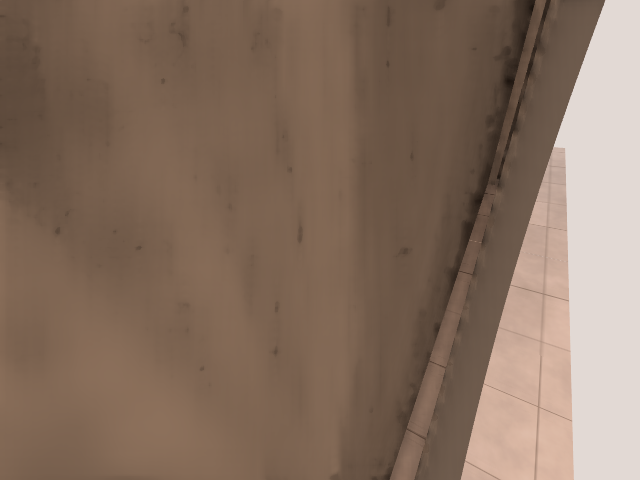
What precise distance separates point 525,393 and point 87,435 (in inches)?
58.09

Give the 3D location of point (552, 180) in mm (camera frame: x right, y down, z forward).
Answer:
(1772, -453, 2260)

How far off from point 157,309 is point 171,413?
3.7 centimetres

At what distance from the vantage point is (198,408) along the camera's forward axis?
0.101 meters

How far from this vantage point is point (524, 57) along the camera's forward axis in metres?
1.787

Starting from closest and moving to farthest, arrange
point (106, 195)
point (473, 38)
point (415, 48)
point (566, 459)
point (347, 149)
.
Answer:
point (106, 195), point (347, 149), point (415, 48), point (473, 38), point (566, 459)

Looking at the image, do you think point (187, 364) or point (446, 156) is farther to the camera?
point (446, 156)

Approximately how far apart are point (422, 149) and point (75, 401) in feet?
0.941

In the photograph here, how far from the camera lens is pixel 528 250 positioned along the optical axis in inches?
67.98

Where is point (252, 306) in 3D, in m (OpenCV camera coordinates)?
(-0.026, 0.025, 0.113)

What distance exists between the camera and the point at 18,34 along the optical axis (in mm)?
45

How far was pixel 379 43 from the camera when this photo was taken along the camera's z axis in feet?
0.491

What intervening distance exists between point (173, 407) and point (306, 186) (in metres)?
0.090

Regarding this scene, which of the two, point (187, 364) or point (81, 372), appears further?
point (187, 364)

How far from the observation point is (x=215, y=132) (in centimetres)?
8.0

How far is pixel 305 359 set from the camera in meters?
0.166

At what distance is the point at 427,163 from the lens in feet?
1.020

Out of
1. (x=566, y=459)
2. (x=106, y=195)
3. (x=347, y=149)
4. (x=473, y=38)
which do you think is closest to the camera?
(x=106, y=195)

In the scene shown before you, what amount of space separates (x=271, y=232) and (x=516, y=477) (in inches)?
51.92

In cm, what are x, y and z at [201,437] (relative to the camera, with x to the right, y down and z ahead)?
(-4.2, 7.0, 10.6)

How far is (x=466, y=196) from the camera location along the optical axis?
2.798 ft

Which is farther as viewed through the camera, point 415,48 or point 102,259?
point 415,48

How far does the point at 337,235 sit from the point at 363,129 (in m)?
0.058
